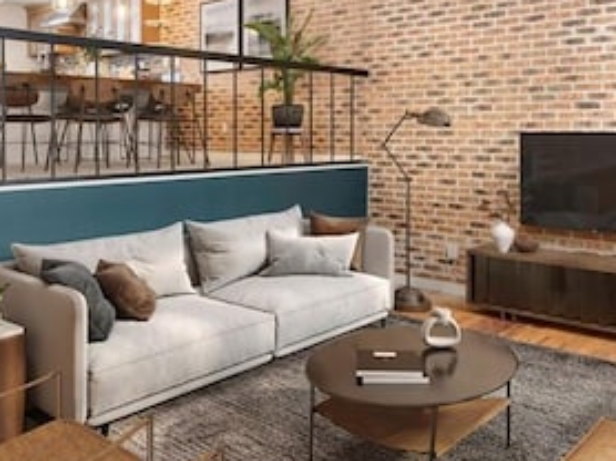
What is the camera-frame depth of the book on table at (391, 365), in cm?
277.0
